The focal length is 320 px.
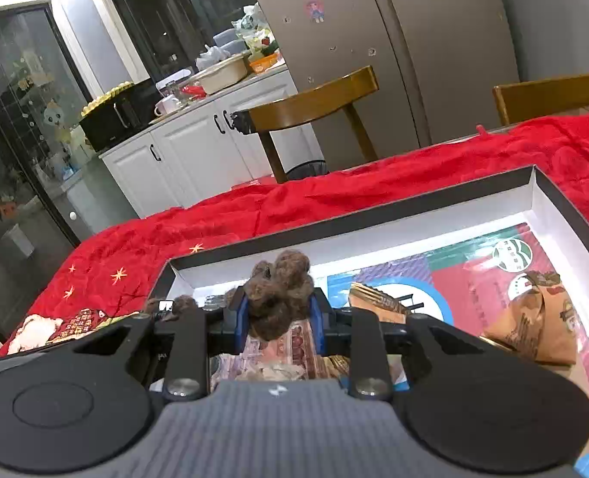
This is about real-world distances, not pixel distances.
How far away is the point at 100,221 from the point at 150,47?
1.26m

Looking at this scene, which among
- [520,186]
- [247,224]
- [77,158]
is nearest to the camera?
[520,186]

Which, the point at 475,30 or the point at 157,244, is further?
the point at 475,30

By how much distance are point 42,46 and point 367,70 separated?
7.226ft

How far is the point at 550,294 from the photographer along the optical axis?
0.12 metres

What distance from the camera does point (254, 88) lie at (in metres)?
1.47

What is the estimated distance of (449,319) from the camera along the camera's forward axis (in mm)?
174

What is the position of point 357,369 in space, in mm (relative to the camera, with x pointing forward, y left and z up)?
(66, -14, -29)

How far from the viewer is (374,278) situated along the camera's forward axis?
0.729 ft

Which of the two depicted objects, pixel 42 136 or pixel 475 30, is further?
pixel 42 136

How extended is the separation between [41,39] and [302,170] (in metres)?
2.06

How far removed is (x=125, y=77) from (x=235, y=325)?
2.35 meters

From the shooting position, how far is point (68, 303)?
0.39 metres

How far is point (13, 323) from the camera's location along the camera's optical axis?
1120 mm

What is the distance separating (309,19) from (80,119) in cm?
174.7

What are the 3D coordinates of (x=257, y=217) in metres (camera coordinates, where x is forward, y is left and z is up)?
(0.359, 0.041, 0.024)

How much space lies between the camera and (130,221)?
1.608ft

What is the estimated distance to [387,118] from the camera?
45.40 inches

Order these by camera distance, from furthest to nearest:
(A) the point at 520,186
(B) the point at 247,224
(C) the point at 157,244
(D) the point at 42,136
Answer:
1. (D) the point at 42,136
2. (C) the point at 157,244
3. (B) the point at 247,224
4. (A) the point at 520,186

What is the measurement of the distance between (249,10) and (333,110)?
1050 millimetres

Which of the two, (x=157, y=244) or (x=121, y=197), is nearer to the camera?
(x=157, y=244)

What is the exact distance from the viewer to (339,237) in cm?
24.3

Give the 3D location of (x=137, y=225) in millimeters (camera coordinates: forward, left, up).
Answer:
(459, 243, 18)
